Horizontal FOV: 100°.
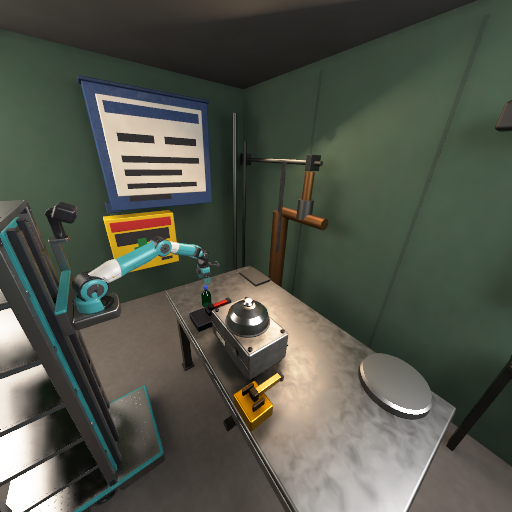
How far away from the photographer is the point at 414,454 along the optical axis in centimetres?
82.2

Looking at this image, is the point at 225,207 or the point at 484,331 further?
the point at 225,207

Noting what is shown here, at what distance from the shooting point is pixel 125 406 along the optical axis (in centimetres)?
160.3

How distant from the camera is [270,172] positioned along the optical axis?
9.131 feet

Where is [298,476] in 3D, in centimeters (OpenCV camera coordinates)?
(15.0, 77.9, 75.3)

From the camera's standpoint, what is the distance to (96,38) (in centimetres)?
171.6

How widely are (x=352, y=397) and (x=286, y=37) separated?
2388 mm

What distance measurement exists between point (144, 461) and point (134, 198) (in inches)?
88.61

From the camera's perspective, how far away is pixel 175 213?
2908mm

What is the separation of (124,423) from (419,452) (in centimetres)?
175.3

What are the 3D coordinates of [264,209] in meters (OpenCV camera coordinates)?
(0.122, -0.666, 3.053)

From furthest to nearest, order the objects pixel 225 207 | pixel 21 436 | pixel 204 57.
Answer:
pixel 225 207 → pixel 204 57 → pixel 21 436

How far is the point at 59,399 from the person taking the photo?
905 mm

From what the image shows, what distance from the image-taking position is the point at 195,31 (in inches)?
61.51

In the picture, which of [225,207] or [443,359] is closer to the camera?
[443,359]

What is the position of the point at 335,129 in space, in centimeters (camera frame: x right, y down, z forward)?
(73.0, -116.2, 195.7)

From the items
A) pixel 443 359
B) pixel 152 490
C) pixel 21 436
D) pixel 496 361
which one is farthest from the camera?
pixel 443 359

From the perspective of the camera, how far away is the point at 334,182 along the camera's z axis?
81.95 inches

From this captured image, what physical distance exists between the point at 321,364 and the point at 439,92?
1837 mm

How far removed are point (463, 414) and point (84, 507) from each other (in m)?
2.57

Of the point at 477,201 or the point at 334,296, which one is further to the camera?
the point at 334,296

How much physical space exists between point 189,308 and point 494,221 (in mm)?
2035

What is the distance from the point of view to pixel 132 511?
4.027 feet
